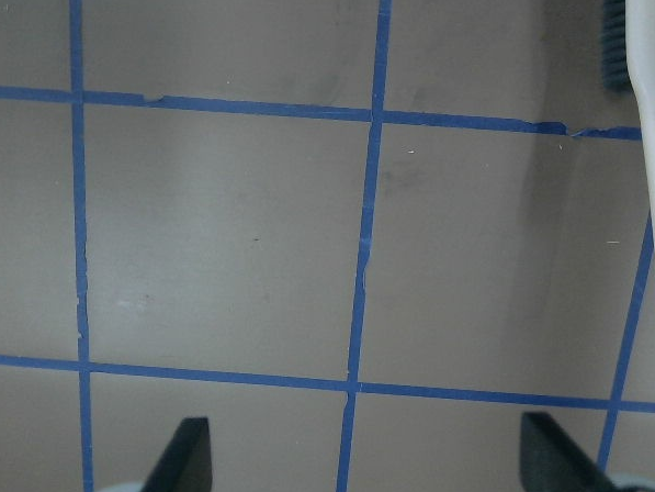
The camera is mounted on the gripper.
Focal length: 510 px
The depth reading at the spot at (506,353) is 45.4 centimeters.
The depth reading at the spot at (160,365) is 46.6 centimeters.
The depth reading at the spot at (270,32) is 39.8 centimeters.
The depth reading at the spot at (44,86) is 41.2 centimeters.
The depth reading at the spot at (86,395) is 47.6 centimeters.
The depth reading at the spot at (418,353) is 45.6 centimeters.
